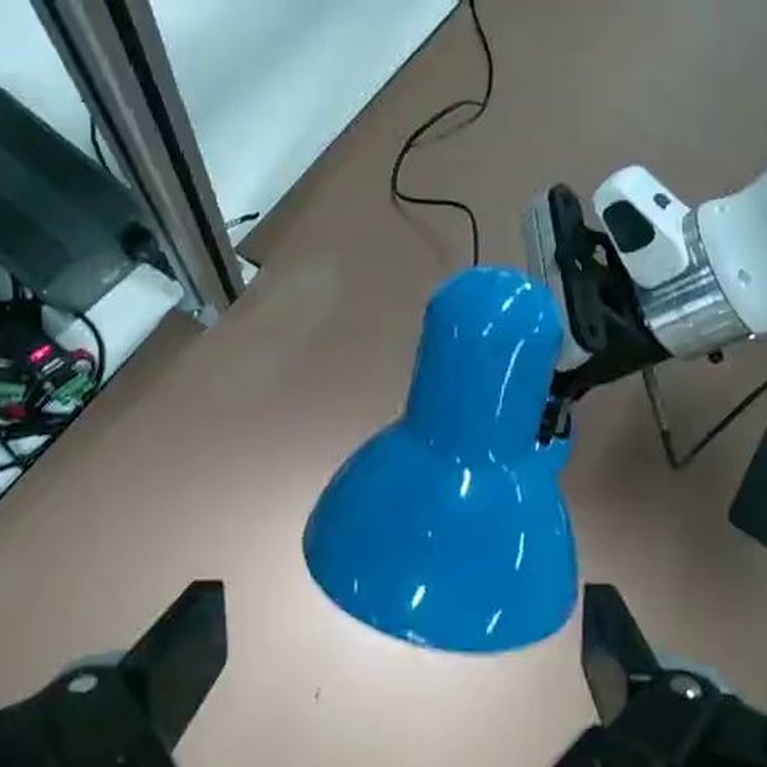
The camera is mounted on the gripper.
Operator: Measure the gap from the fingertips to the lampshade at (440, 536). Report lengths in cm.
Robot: 5.8 cm
